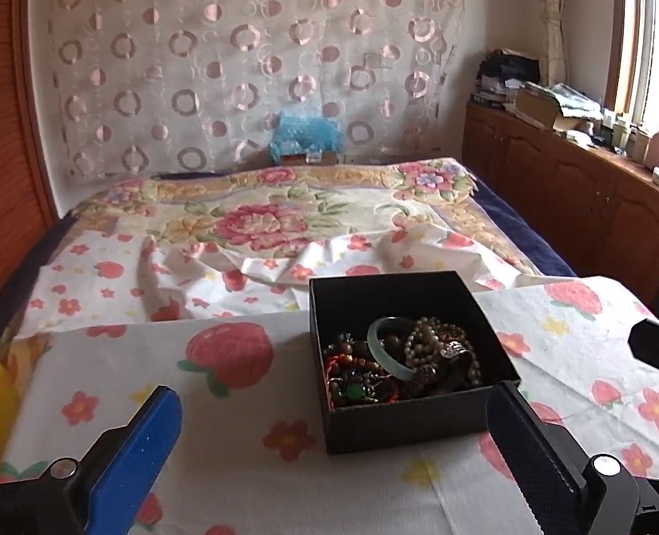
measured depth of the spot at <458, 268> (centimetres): 77.6
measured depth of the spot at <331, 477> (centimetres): 22.1
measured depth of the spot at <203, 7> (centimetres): 150.9
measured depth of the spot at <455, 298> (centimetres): 31.3
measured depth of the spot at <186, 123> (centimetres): 182.8
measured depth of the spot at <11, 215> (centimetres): 78.9
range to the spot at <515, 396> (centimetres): 9.3
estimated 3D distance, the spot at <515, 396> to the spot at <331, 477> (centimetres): 17.0
